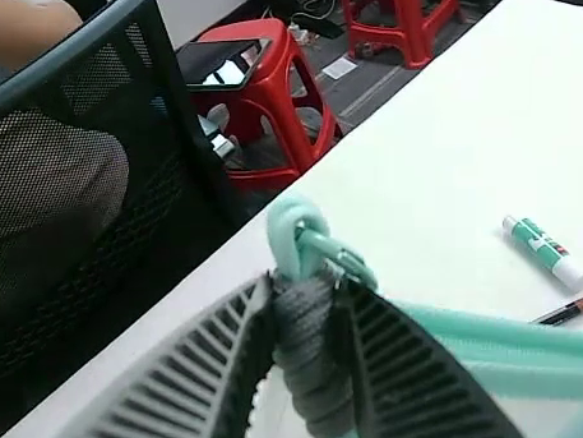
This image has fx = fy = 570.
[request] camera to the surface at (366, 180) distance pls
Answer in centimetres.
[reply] 59.8
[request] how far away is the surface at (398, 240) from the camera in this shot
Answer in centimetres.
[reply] 52.9
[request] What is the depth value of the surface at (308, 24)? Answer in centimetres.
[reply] 239.0
